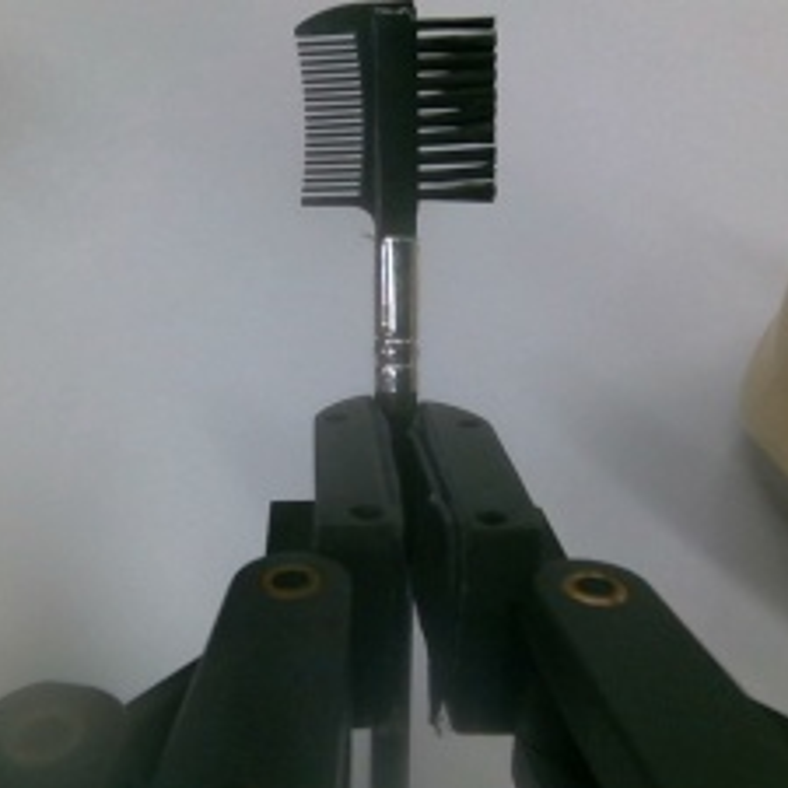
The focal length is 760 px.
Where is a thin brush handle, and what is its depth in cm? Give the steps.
Pixel: (394, 246)
Endpoints: (395, 236), (395, 422)
Apparent size = 422 - 236 = 186 px
True size: about 2.1 cm
Distance = focal length * true size / apparent size = 760 * 2.1 / 186 = 8.6 cm
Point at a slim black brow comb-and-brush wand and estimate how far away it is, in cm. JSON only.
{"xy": [397, 71], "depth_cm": 8.1}
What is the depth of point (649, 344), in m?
0.21
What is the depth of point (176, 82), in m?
0.31
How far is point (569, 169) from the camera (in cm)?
24.6
